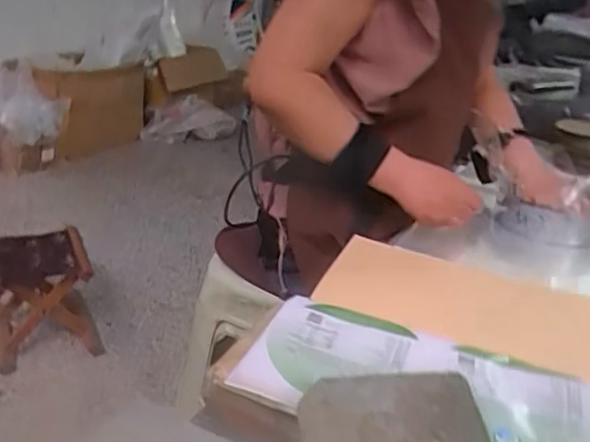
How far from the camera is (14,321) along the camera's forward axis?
167.4cm

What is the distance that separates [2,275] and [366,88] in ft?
3.739

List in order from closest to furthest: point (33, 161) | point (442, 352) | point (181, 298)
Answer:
1. point (442, 352)
2. point (181, 298)
3. point (33, 161)

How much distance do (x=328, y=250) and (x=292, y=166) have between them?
0.459ft

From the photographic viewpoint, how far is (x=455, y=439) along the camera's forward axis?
493 mm

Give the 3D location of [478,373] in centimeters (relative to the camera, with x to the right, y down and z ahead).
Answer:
(17.6, 14.7, 60.1)

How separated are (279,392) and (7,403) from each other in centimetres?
114.0

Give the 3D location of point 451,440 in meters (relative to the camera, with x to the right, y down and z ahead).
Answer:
(0.124, 0.174, 0.493)

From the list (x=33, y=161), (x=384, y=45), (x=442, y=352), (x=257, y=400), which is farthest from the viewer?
(x=33, y=161)

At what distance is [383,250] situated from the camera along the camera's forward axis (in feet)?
2.711

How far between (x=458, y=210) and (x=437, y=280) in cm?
10.5

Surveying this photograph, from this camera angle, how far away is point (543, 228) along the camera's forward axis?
924 mm

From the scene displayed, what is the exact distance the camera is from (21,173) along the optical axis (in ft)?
8.663

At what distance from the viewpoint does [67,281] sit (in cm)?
158.6

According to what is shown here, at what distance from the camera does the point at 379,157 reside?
842 millimetres

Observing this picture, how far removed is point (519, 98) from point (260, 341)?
1.044m

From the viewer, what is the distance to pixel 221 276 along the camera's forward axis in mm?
1171

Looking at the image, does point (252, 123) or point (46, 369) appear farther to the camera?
point (46, 369)

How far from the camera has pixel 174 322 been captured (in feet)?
5.806

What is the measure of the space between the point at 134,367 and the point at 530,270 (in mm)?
1099

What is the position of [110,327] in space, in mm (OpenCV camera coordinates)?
(-538, 311, 1778)

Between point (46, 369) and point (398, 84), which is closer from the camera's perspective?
point (398, 84)

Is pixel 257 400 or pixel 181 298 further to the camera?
pixel 181 298
